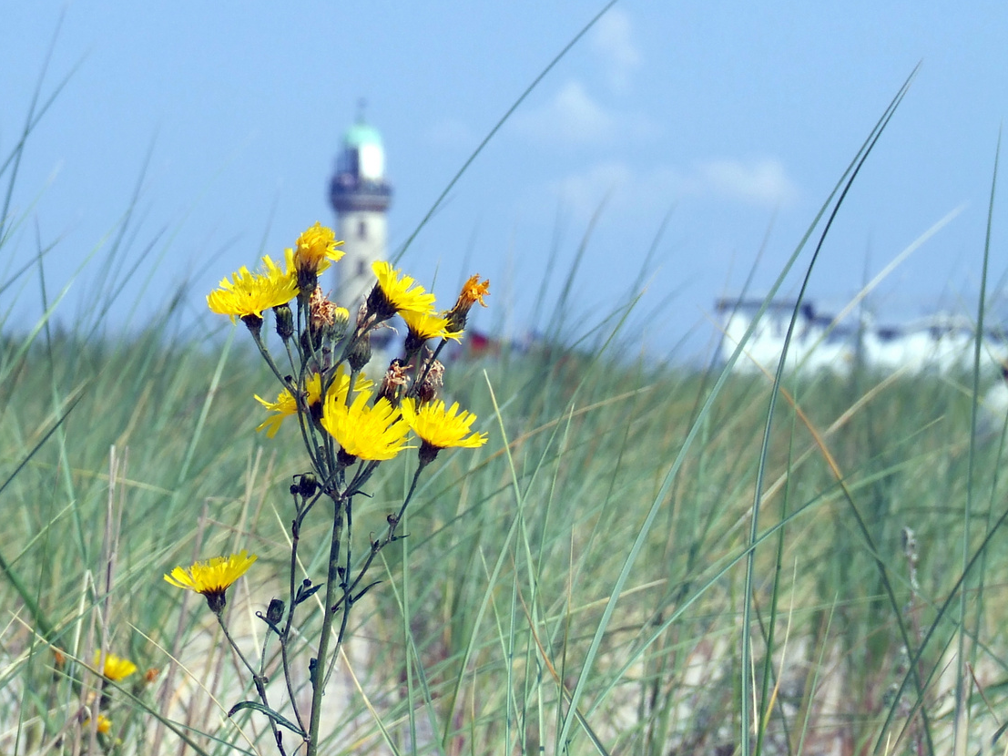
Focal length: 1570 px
Can you tell how far the green leaf located at (268,714) is from the camera? Answer: 17in or so.
Give the 3D distance separating the green leaf located at (268,714) and the yellow flower located at (312,399). Answer: About 3in, straight-line.
Depth to the yellow flower located at (312,399), please. Answer: Its depth is about 17in.
How far away does point (376,431) sit from the point where this was shot? Answer: Approximately 17in.
